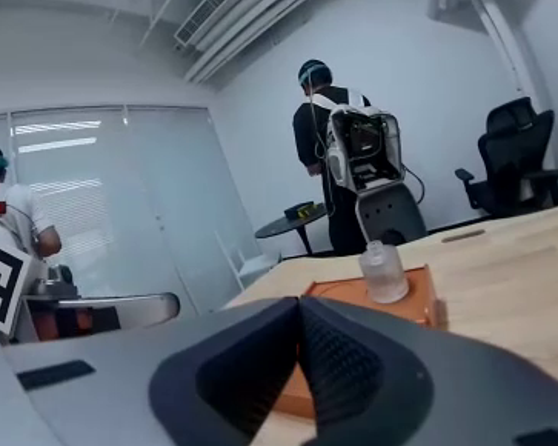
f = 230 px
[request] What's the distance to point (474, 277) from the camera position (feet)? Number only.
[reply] 1.2
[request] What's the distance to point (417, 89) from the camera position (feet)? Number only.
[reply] 5.2
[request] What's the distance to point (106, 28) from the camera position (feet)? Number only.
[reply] 5.5
